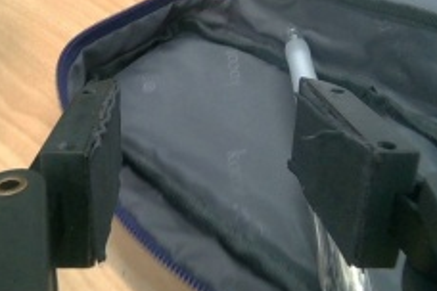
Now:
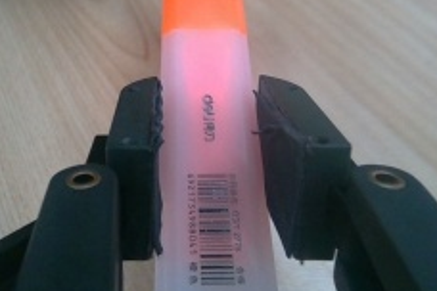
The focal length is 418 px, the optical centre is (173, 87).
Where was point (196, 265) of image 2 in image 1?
out of view
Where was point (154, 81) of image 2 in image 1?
on the gripper
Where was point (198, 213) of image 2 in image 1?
out of view
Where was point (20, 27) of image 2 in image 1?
out of view
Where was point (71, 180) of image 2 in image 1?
on the gripper
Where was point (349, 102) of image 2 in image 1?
out of view
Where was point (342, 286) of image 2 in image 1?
on the gripper
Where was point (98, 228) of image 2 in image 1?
on the gripper
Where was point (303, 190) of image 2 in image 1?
on the gripper
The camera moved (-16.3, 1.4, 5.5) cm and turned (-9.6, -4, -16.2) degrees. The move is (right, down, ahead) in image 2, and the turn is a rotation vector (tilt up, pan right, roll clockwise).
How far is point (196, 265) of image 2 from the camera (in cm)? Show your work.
Match in image 1: out of view, so can't triangulate
Estimated depth ≈ 7.5 cm
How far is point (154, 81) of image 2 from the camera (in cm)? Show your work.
Match in image 1: it moves with the camera, so can't triangulate
Estimated depth ≈ 9.6 cm
